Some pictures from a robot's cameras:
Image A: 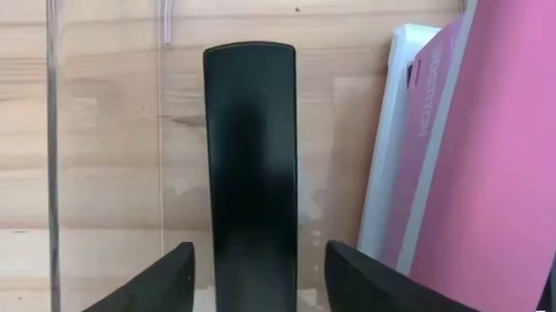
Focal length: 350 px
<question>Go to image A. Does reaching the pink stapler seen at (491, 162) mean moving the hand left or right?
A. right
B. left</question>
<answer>A</answer>
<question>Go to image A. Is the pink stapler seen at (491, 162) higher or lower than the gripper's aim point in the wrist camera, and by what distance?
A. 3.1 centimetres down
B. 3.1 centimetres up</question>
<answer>B</answer>
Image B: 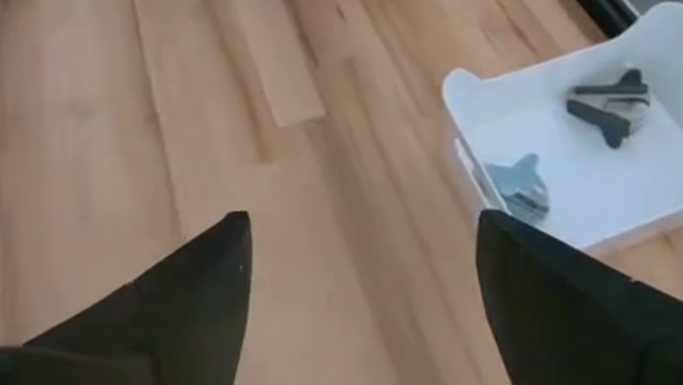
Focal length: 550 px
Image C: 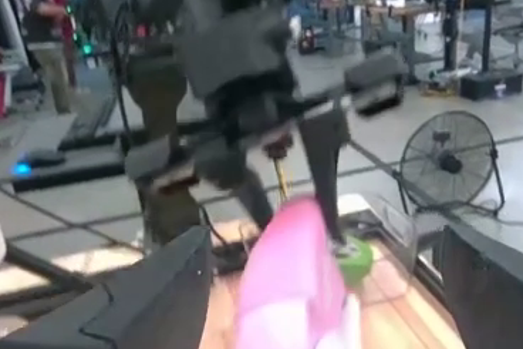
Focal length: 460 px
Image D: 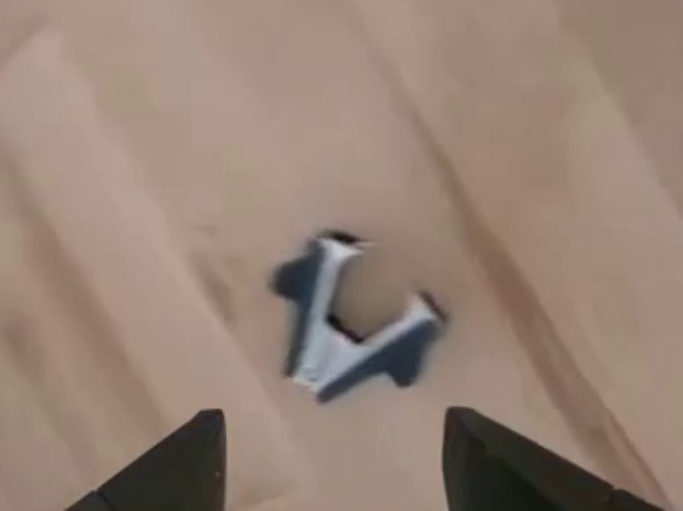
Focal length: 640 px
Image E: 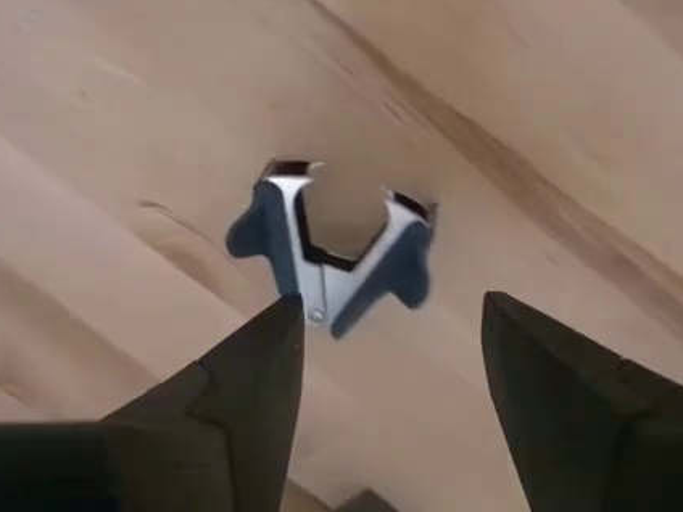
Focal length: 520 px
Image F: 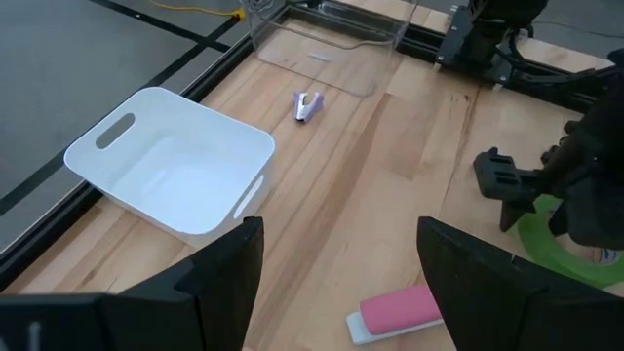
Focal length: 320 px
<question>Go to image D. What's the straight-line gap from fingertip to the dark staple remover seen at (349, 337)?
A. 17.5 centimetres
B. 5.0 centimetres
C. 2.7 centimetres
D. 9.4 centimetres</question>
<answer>D</answer>
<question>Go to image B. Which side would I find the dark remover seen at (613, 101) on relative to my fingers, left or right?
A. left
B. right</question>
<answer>B</answer>
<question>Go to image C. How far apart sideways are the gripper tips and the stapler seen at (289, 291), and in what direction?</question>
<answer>0.9 centimetres left</answer>
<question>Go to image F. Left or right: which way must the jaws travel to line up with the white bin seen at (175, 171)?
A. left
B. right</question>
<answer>A</answer>
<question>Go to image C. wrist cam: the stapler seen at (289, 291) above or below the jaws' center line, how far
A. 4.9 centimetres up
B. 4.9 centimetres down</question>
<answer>B</answer>
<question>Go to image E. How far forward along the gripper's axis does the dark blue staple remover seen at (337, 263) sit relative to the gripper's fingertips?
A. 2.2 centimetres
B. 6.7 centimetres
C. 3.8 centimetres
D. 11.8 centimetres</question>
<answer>C</answer>
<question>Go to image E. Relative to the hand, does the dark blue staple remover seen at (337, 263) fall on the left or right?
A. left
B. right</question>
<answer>A</answer>
